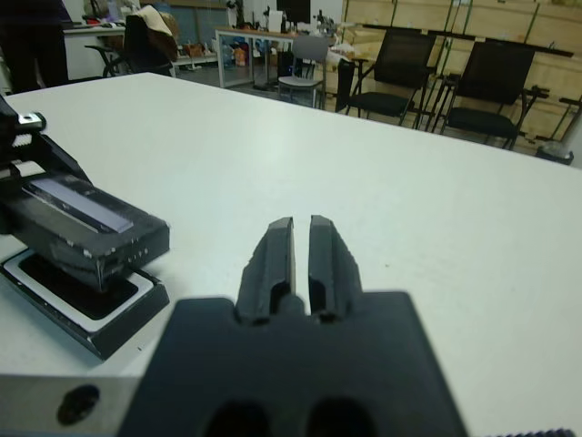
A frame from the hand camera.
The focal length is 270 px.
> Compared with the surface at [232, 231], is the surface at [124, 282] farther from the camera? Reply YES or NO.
NO
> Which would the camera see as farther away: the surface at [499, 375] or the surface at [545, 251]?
The surface at [545, 251]
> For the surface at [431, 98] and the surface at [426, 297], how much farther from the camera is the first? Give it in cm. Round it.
227 cm
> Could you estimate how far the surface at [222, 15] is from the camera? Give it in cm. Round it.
400 cm
